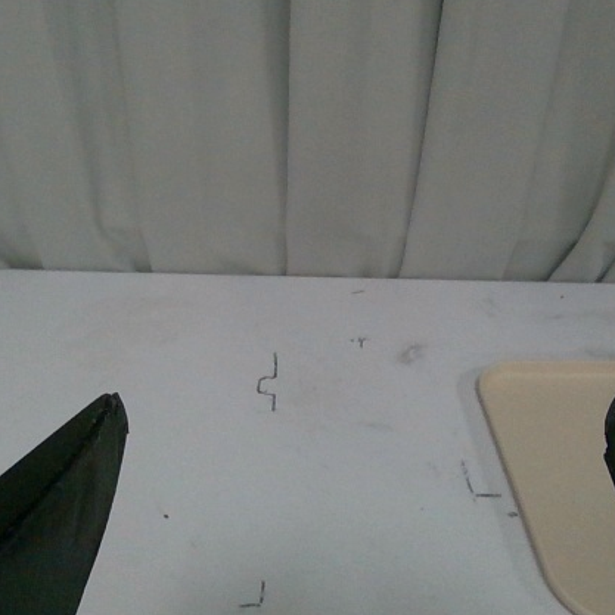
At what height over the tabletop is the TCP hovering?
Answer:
I'd estimate 257 millimetres.
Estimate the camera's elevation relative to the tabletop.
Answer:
The camera is at 328 millimetres.
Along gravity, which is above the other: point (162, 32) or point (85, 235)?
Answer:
Point (162, 32) is higher.
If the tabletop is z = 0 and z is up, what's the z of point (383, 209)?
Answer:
It's 89 millimetres up.
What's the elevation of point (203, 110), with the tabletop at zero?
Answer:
It's 187 millimetres up.
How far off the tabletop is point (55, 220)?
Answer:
It's 72 millimetres up.
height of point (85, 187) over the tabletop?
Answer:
Its height is 110 millimetres.
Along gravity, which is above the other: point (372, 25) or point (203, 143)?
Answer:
Point (372, 25) is higher.
